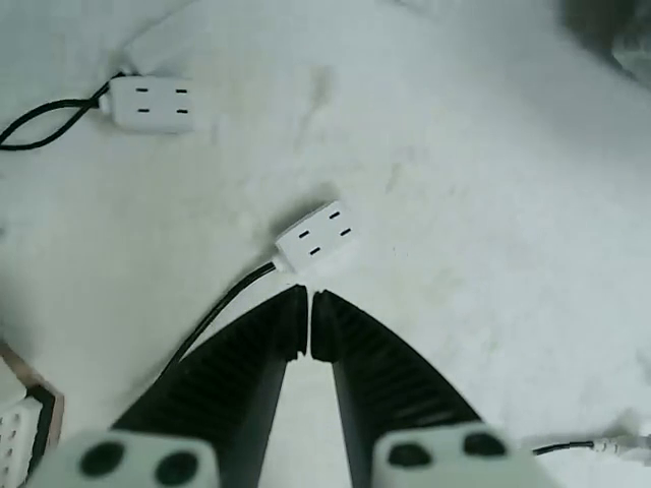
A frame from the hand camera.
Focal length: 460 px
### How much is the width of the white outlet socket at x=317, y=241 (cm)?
Somewhere near 2.7 cm.

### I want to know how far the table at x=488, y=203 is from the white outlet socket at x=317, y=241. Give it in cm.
~11.2 cm

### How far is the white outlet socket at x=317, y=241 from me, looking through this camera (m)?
I'd estimate 0.284 m.

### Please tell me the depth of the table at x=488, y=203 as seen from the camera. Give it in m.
Maybe 0.293 m.

